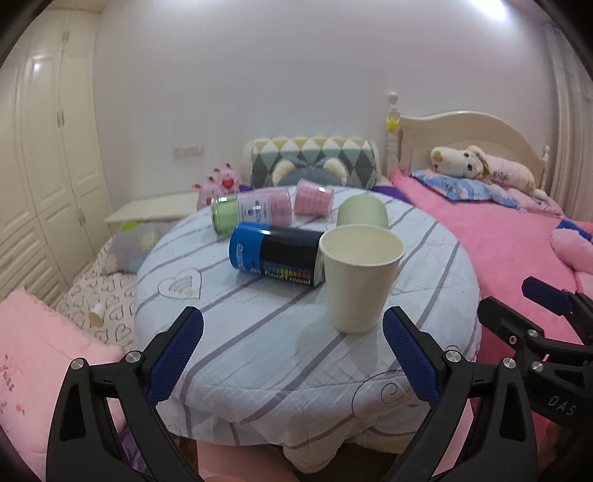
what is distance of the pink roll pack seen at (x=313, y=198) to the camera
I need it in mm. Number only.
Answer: 409
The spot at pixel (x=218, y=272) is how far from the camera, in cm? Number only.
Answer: 28.9
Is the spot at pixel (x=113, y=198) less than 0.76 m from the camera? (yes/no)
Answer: No
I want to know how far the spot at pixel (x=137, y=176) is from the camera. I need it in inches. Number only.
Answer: 56.5
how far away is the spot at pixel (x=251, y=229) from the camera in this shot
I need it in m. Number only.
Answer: 0.266
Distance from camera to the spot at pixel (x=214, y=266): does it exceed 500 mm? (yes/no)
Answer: No
